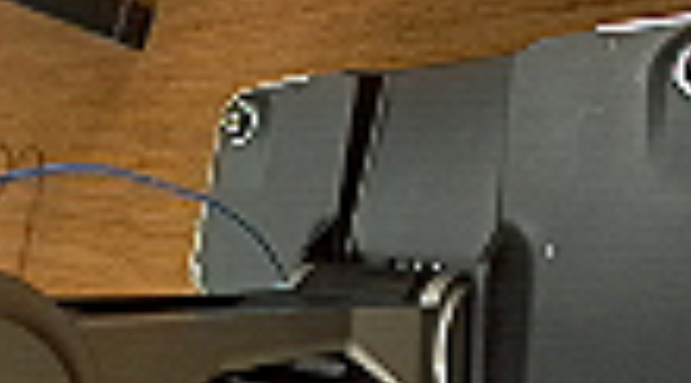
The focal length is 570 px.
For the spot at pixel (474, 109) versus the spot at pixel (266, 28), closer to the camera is the spot at pixel (474, 109).
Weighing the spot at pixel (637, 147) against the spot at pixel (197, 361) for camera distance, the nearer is the spot at pixel (197, 361).
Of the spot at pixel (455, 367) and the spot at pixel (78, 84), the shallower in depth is the spot at pixel (455, 367).
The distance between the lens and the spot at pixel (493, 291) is 48.4 centimeters.
